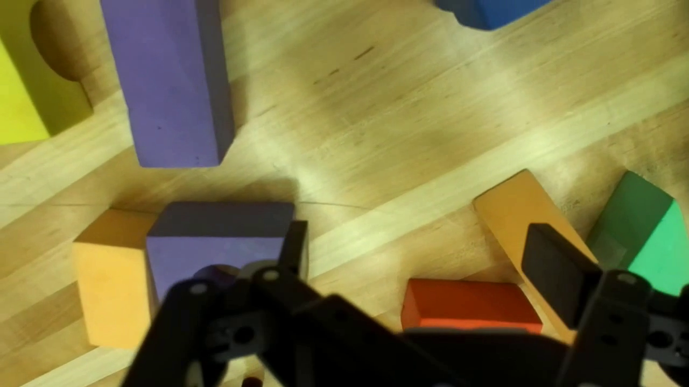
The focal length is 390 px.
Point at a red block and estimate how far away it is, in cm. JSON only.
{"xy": [445, 304], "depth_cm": 24.4}
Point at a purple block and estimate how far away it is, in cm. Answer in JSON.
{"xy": [163, 31], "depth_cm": 16.0}
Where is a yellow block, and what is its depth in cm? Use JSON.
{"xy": [44, 101], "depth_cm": 17.7}
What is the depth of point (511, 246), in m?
0.221
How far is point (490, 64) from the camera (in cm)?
20.3
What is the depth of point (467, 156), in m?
0.227
